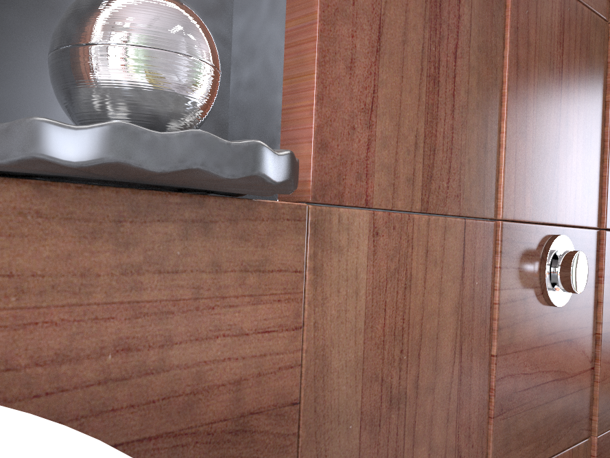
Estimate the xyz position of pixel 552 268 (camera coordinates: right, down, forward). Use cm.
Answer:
(32, 5, 80)

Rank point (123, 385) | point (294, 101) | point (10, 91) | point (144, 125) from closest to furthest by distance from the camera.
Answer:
point (144, 125) < point (123, 385) < point (10, 91) < point (294, 101)

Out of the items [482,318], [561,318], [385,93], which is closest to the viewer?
[385,93]

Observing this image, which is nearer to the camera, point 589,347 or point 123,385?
point 123,385

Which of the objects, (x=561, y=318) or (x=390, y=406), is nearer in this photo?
(x=390, y=406)

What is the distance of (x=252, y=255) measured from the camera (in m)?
0.46

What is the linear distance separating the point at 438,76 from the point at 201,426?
41cm

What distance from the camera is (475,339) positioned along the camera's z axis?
0.70 m

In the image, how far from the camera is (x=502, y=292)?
28.7 inches

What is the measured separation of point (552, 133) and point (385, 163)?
1.17 ft

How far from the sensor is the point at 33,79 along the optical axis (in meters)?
0.45

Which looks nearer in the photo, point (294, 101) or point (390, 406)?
point (294, 101)

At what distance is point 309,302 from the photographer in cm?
50

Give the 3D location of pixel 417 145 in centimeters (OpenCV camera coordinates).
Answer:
(11, -8, 61)

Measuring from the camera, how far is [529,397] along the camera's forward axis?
2.58 feet

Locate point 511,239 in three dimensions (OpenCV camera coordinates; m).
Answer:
(0.25, 0.01, 0.74)

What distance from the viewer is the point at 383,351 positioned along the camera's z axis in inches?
22.6

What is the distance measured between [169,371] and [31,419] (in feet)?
0.74

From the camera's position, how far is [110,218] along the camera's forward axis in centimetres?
38

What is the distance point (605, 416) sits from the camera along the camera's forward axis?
3.15ft

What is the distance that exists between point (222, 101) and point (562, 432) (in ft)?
2.18

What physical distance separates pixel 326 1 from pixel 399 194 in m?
0.19

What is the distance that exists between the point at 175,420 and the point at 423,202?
330 mm
